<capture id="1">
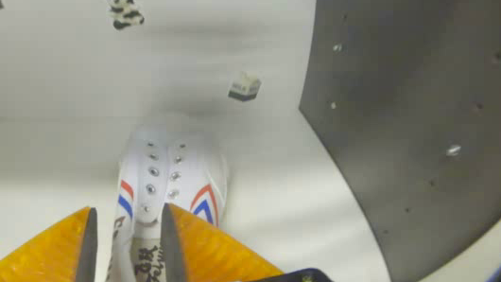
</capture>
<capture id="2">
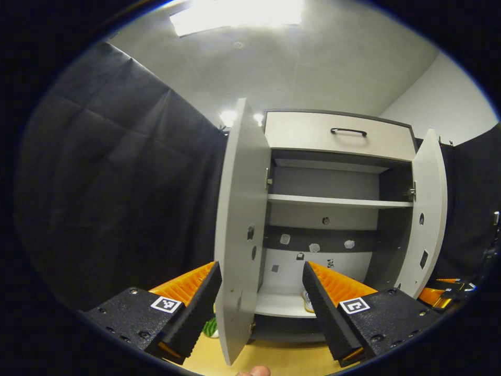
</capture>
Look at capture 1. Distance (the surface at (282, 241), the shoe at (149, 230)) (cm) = 11.4
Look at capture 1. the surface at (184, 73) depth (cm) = 31.2
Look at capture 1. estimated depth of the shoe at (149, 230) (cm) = 18.1
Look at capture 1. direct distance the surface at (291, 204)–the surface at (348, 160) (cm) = 7.3
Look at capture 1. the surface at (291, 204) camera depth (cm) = 27.2
